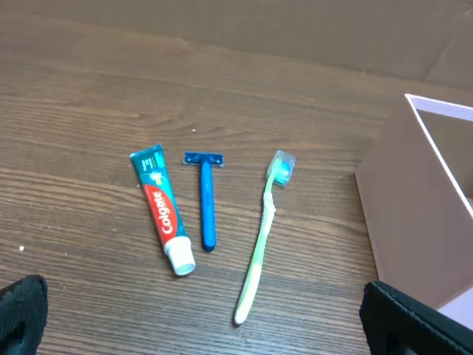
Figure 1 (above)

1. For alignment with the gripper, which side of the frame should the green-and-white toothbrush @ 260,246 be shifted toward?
Left
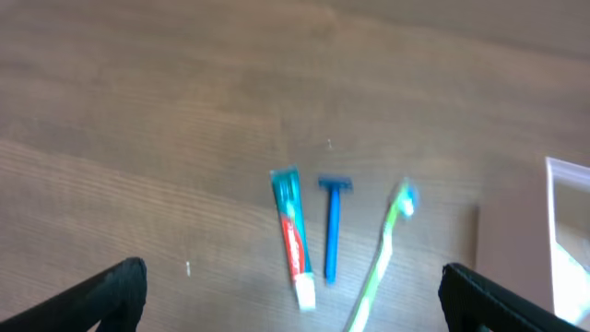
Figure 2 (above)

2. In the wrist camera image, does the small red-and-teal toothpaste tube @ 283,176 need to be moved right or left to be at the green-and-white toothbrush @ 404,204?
Right
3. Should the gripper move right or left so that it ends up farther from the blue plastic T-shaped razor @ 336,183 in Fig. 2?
Left
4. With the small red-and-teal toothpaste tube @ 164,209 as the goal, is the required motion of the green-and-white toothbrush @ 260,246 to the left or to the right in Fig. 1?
Left
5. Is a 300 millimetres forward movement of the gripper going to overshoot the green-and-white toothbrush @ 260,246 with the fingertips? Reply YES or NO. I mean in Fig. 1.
YES
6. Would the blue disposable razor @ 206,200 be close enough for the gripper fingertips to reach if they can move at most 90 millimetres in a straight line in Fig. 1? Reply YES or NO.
NO
